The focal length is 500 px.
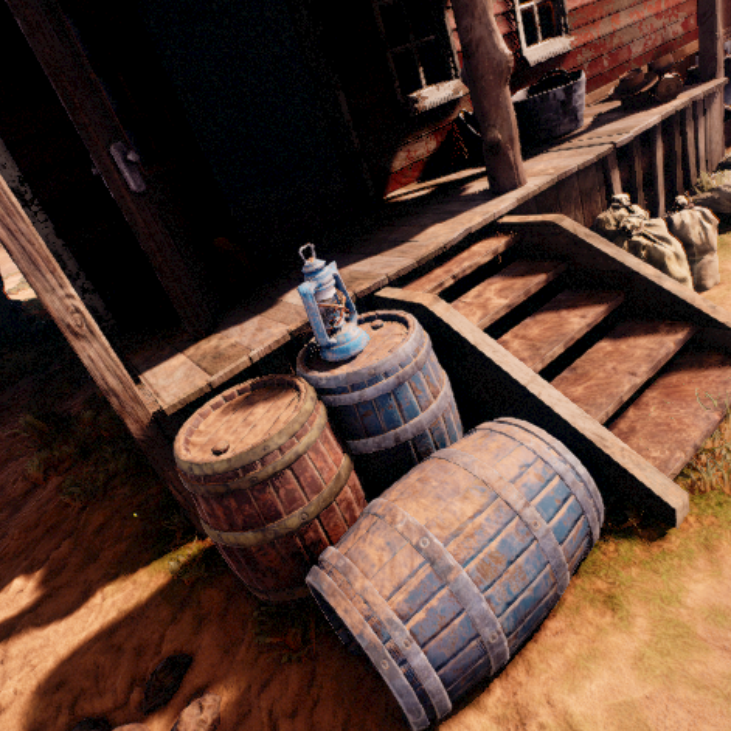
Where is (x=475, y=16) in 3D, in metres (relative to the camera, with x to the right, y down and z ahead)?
(0.73, -2.31, 3.22)

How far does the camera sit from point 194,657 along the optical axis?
2.25m

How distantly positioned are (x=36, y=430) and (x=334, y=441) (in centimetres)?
431

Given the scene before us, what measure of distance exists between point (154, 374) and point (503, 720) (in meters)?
2.39

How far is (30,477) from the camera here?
435 centimetres

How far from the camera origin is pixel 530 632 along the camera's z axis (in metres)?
1.77

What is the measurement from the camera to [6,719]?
2.29 meters

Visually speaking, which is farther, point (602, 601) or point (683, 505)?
point (683, 505)

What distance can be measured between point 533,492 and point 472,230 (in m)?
2.13

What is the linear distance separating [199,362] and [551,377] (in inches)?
87.3

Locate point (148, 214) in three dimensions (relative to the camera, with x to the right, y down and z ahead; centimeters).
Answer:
(-128, -89, 290)

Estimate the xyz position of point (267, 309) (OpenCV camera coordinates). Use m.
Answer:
(-0.64, -0.37, 3.24)

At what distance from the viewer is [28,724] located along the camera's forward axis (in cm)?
222

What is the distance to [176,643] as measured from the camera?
91.3 inches

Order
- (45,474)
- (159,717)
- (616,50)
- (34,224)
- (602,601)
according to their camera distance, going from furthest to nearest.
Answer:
1. (616,50)
2. (45,474)
3. (34,224)
4. (159,717)
5. (602,601)

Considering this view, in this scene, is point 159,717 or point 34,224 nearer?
point 159,717

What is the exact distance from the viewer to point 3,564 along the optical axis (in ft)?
11.1

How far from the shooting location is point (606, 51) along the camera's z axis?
6682 millimetres

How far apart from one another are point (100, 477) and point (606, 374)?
360 cm

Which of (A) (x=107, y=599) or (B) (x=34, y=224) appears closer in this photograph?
(A) (x=107, y=599)

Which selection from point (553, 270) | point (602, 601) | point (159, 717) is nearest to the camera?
point (602, 601)

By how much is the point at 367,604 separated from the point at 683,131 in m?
5.35

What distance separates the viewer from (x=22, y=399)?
21.1 ft
